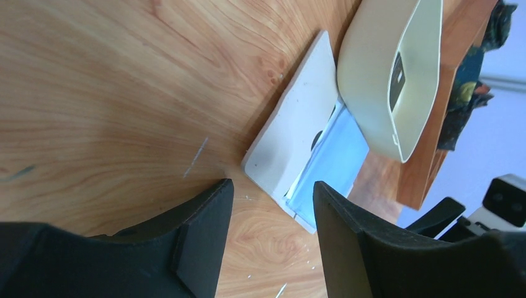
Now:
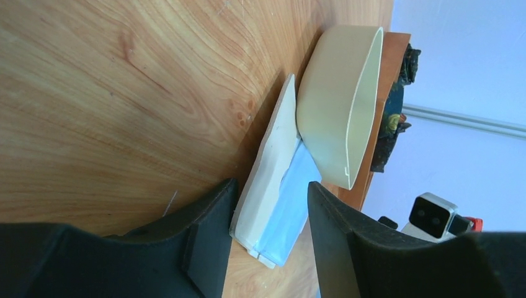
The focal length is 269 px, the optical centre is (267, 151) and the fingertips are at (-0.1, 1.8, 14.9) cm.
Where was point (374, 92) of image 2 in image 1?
[437, 55]
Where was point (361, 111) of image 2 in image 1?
[420, 77]
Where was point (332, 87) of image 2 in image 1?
[372, 45]
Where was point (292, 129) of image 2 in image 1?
[330, 90]
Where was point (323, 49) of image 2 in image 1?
[366, 6]
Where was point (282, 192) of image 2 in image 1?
[316, 155]
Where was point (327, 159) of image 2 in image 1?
[372, 125]
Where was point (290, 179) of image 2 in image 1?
[329, 142]
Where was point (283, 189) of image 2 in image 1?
[318, 153]
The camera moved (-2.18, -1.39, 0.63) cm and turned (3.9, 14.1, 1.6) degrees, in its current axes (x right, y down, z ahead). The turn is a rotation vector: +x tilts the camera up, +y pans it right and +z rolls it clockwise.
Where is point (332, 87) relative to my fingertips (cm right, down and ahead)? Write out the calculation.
Same point in image 1: (372, 45)
Lens distortion: small
With the camera's turn undone = (372, 45) rotated by (-3.9, -14.1, -1.6) degrees = (297, 69)
Disparity in x = 297 − 332 = -35 px
Pixels from centre = 297 − 267 = 30 px
Depth = (focal length × move right − pixels from centre × move ahead) ÷ disparity = (269 × (-2.18) − 30 × 0.63) ÷ (-35) = (-586.42 − 18.9) ÷ (-35) = -605.32 ÷ (-35) = 17.3 cm
Right of the camera = (x − centre x) × depth ÷ focal length = (332 − 267) × 17.3 ÷ 269 = 4.2 cm
Down from the camera = (y − centre y) × depth ÷ focal length = (87 − 151) × 17.3 ÷ 269 = -4.1 cm
From the fingertips = (right, down, depth) − fingertips = (4.2, -4.1, 17.3) − (-0.1, 1.8, 14.9) = (4.3, -5.9, 2.4) cm
Between the fingers? no
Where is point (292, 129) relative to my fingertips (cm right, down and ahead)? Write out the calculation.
Same point in image 1: (330, 90)
Lens distortion: small
With the camera's turn undone = (330, 90) rotated by (-3.9, -14.1, -1.6) degrees = (261, 110)
Disparity in x = 261 − 292 = -31 px
Pixels from centre = 261 − 267 = -6 px
Depth = (focal length × move right − pixels from centre × move ahead) ÷ disparity = (269 × (-2.18) − (-6) × 0.63) ÷ (-31) = (-586.42 − (-3.78)) ÷ (-31) = -582.64 ÷ (-31) = 18.8 cm
Right of the camera = (x − centre x) × depth ÷ focal length = (292 − 267) × 18.8 ÷ 269 = 1.7 cm
Down from the camera = (y − centre y) × depth ÷ focal length = (129 − 151) × 18.8 ÷ 269 = -1.5 cm
From the fingertips = (right, down, depth) − fingertips = (1.7, -1.5, 18.8) − (-0.1, 1.8, 14.9) = (1.8, -3.3, 3.9) cm
Between the fingers? no
